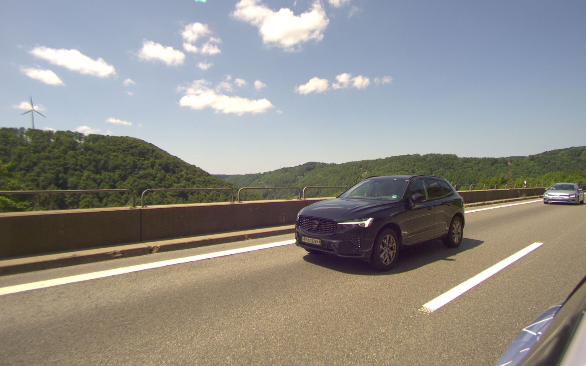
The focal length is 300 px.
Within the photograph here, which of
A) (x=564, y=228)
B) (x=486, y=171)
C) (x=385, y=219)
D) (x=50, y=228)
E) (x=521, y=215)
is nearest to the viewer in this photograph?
(x=385, y=219)

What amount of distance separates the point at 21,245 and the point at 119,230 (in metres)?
1.54

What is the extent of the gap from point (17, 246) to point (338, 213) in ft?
18.5

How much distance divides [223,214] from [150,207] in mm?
1824

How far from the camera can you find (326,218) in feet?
17.8

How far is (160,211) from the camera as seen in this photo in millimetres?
6886

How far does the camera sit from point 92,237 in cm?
603

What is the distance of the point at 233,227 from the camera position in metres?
8.09

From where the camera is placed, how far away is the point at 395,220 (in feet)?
17.5

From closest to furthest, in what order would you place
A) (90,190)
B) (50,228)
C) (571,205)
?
(50,228)
(90,190)
(571,205)

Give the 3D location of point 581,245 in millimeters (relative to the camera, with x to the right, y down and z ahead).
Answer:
(6716, 1455, 6956)

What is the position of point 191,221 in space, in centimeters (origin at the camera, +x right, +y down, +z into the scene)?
(-237, 98, 736)

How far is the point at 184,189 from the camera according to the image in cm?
746

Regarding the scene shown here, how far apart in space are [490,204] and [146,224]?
1952 cm

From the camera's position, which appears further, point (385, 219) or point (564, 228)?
point (564, 228)

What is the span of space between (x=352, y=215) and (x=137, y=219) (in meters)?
4.60

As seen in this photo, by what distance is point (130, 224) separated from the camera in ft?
21.3

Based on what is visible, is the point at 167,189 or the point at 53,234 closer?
the point at 53,234

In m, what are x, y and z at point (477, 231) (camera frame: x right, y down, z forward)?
(5.50, 1.47, 8.86)

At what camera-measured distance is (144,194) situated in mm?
6852

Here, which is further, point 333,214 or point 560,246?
point 560,246

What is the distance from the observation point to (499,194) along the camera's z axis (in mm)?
22281

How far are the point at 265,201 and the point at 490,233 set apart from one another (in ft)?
21.1
